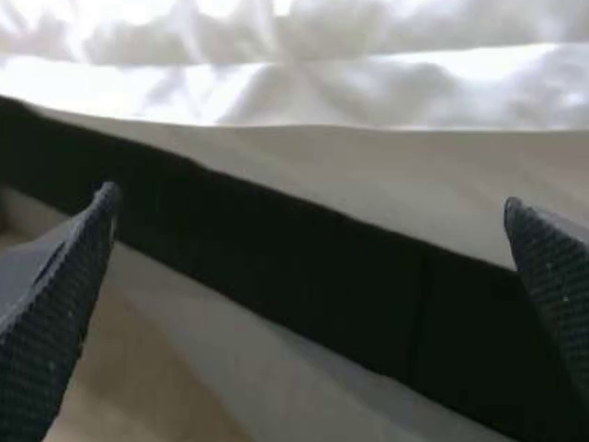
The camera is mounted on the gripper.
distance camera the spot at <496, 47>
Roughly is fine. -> Close to 0.25m.
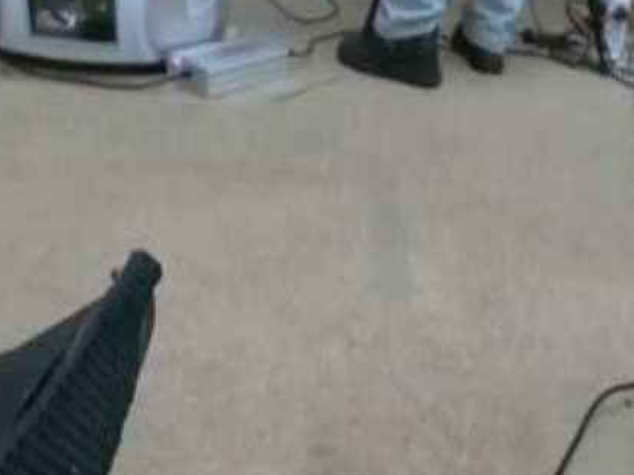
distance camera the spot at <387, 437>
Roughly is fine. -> Close to 0.78m.
